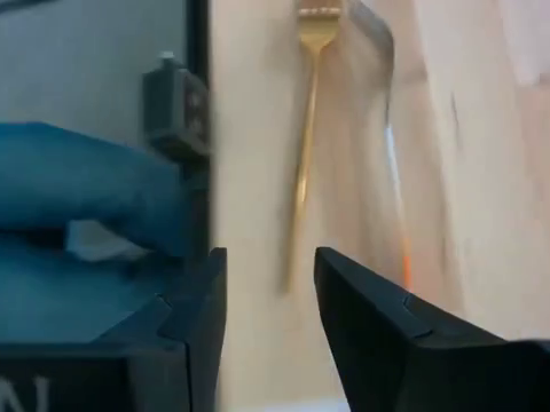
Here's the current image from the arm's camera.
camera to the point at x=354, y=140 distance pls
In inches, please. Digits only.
9.2
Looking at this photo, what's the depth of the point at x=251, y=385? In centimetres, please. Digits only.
21.5
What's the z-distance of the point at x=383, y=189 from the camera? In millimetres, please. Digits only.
224
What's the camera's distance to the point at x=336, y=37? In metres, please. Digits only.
0.250
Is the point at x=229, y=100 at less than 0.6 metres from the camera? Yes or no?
Yes.
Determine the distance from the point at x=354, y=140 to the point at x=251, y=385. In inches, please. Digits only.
6.2
